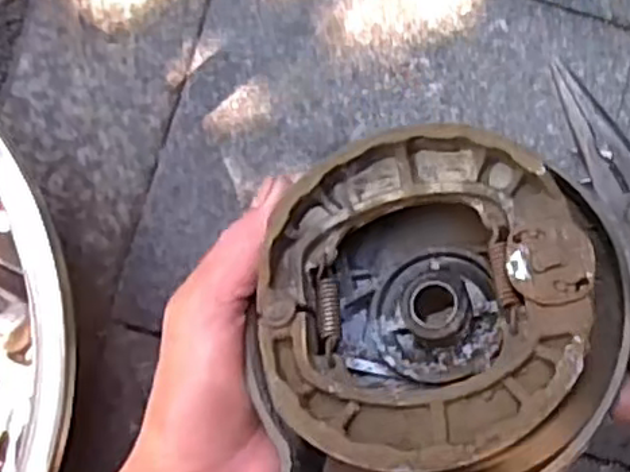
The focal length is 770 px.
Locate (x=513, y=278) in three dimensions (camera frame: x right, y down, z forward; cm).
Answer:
(7.1, 1.5, 27.1)

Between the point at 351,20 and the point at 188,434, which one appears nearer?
the point at 188,434

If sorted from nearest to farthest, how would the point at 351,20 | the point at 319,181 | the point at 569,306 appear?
1. the point at 569,306
2. the point at 319,181
3. the point at 351,20

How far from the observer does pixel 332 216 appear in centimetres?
30.3

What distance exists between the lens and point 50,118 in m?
0.58

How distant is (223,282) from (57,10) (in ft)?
1.16

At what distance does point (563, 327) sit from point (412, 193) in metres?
0.08

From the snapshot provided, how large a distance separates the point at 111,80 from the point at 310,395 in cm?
36.2

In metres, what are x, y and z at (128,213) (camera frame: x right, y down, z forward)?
(-0.123, -0.017, 0.573)

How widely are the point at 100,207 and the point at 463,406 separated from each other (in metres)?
0.37

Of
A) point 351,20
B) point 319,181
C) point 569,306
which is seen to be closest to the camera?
point 569,306

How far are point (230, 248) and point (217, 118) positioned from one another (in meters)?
0.27

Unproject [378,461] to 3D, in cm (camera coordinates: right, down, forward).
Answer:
(2.2, 7.3, 25.7)

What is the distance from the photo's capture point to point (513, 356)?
0.862 ft

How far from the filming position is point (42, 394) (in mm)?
439

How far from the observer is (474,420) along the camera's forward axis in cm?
26.3

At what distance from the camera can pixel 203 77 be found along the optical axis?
562 mm

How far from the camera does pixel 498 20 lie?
1.743 feet

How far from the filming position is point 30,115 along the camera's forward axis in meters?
0.58

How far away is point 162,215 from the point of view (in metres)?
0.57

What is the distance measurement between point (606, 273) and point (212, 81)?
0.35 metres
